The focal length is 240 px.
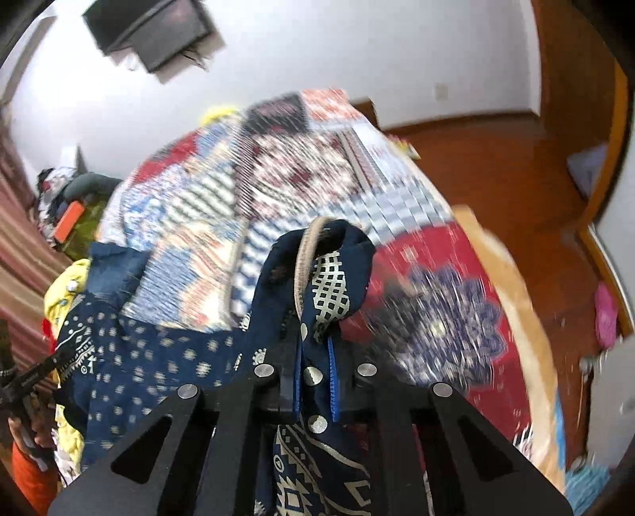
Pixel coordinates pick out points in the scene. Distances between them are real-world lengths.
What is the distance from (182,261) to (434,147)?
133.6cm

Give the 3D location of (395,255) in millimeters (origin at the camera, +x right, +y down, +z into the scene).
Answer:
(81, -7, 223)

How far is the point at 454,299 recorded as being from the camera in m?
0.174

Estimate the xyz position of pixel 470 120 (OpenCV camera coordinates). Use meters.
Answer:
(1.033, -0.916, 1.126)

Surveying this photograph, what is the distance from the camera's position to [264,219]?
34.6 centimetres

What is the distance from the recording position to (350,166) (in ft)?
1.235

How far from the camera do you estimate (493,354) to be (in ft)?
0.452

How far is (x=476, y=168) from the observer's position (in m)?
0.930

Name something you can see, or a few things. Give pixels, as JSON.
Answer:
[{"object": "dark screen", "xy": [151, 28]}]

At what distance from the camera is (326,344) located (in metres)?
0.099

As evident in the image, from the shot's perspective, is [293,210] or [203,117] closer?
[293,210]

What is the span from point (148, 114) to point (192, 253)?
1.325m

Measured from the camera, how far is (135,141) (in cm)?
109.1

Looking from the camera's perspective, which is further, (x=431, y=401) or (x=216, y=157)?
(x=216, y=157)

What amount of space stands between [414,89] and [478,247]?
1329 mm

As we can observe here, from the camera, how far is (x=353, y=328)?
18.4 centimetres

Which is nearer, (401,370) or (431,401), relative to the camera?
(431,401)

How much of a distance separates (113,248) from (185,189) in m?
0.241
